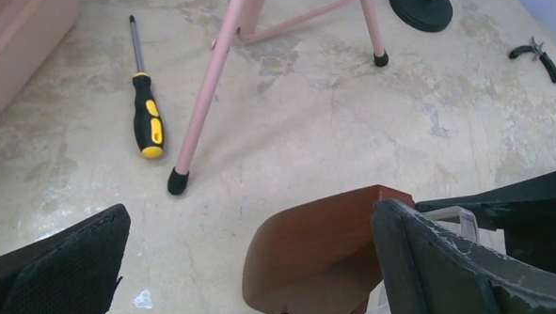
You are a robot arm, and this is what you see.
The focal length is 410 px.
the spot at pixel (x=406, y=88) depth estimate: 57 centimeters
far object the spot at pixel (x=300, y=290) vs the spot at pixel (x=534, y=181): the spot at pixel (x=300, y=290)
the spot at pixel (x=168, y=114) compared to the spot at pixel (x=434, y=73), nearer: the spot at pixel (x=168, y=114)
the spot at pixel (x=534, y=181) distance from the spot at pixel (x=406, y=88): 33 centimeters
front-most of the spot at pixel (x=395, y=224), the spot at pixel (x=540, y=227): the spot at pixel (x=395, y=224)
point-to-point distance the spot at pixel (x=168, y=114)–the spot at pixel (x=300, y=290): 25 centimeters
